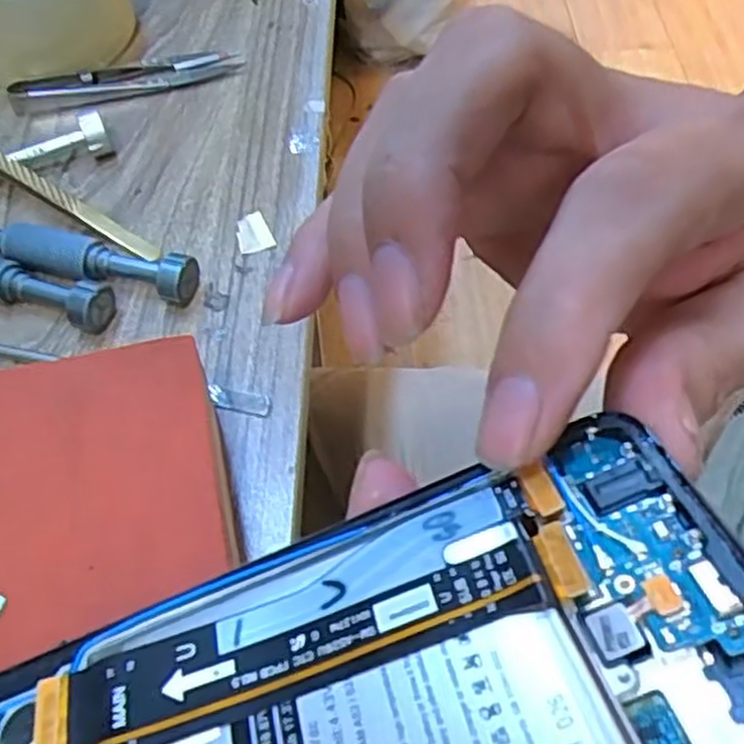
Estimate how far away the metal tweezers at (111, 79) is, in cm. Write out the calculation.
Edges: (10, 101), (244, 64)
Real size across the view ≈ 11.0 cm
Size in pixels = √((244 - 10)² + (101 - 64)²) = 237 px
Focal length ≈ 800 px
Depth = focal length · real size / size in pixels = 800 · 11.0 / 237 = 37.1 cm
